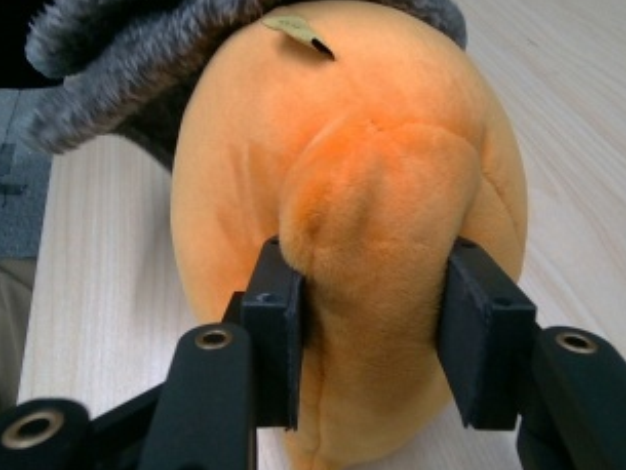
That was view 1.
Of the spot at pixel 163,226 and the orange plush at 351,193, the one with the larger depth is the spot at pixel 163,226.
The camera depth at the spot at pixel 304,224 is 8.2 cm.
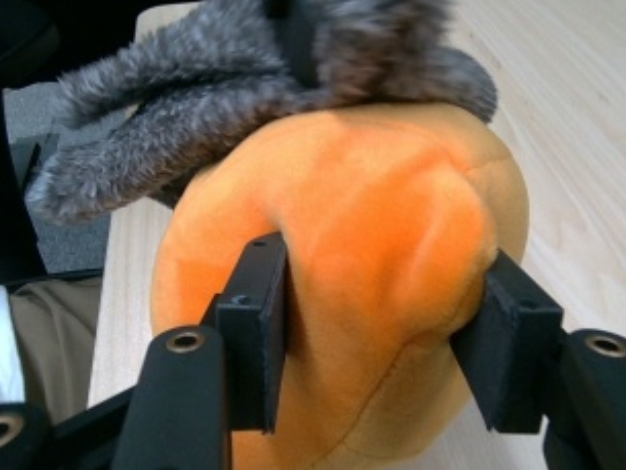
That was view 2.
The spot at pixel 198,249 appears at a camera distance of 9.7 cm.
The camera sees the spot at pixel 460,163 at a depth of 8.6 cm.
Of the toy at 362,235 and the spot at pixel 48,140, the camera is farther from the spot at pixel 48,140.
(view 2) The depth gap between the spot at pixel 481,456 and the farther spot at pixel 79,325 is 12.8 cm.
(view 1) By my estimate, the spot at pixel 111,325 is 19.0 cm from the camera.
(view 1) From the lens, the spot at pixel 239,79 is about 9.6 cm away.
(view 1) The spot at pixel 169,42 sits 13.2 cm from the camera.
